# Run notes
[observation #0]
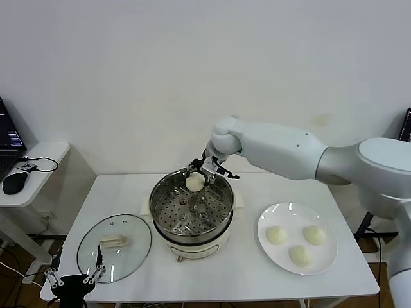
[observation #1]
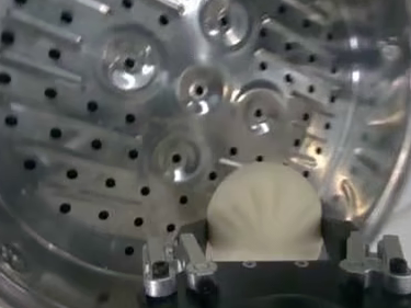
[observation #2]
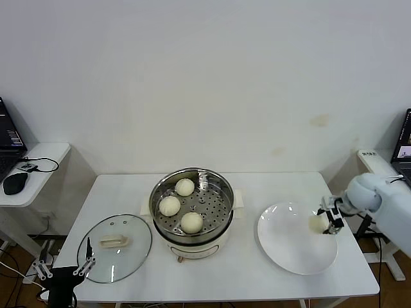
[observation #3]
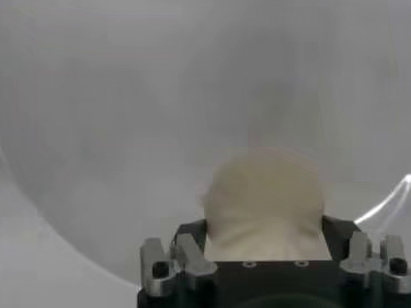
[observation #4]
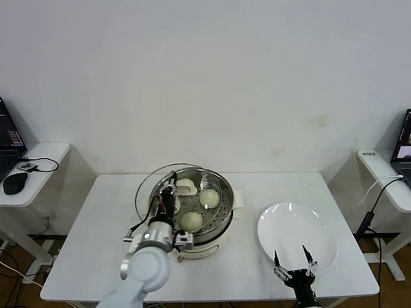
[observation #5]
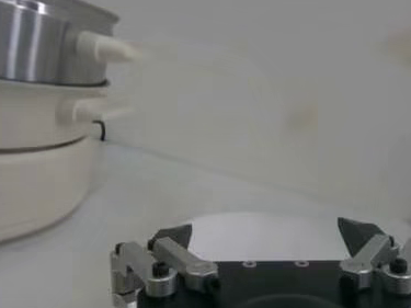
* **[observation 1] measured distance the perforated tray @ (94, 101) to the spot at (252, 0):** 132 millimetres
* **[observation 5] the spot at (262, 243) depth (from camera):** 429 millimetres
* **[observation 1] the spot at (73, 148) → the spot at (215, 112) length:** 98 millimetres
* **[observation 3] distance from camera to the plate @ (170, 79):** 252 millimetres
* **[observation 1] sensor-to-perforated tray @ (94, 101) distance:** 240 millimetres
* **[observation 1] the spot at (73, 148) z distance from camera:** 242 millimetres
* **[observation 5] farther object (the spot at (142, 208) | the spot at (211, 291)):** the spot at (142, 208)
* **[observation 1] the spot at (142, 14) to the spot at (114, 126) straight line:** 75 millimetres
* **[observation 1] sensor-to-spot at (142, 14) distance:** 237 millimetres
